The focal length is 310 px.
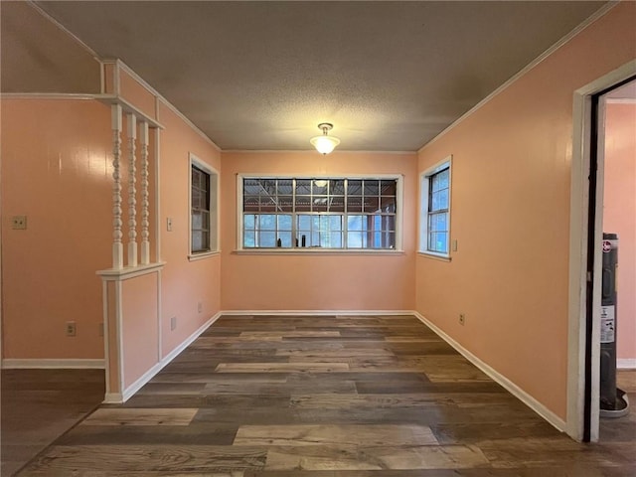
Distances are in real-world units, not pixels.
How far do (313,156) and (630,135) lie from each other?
339cm

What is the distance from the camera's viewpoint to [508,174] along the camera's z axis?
8.14ft

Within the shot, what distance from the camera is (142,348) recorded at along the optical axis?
2.52m

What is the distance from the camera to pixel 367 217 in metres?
4.83

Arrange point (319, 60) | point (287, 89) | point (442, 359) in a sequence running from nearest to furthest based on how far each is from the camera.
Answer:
point (319, 60) → point (287, 89) → point (442, 359)

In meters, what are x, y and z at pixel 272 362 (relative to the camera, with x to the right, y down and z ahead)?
(-0.43, 1.19, 2.96)

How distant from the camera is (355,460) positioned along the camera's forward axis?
1692 millimetres

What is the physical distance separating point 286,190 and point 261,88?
89.5 inches

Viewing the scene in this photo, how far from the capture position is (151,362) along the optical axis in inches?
105

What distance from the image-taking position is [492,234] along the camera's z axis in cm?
270

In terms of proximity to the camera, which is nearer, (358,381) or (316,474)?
(316,474)

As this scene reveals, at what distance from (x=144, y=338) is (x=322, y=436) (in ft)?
5.40

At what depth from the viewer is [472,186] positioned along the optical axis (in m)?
3.07

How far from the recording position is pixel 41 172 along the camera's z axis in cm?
280

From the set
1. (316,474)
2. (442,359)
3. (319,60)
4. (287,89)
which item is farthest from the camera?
(442,359)

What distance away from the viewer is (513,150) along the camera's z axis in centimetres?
242

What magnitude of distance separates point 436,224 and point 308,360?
2605 mm

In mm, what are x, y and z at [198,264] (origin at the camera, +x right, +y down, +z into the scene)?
(-1470, 323, 3793)

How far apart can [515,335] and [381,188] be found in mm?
2937

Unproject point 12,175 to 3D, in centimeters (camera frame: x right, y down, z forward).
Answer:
(-275, -57, 278)

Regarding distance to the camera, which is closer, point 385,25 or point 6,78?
point 385,25

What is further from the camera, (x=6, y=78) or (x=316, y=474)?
(x=6, y=78)

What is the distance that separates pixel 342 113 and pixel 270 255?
2.37 meters
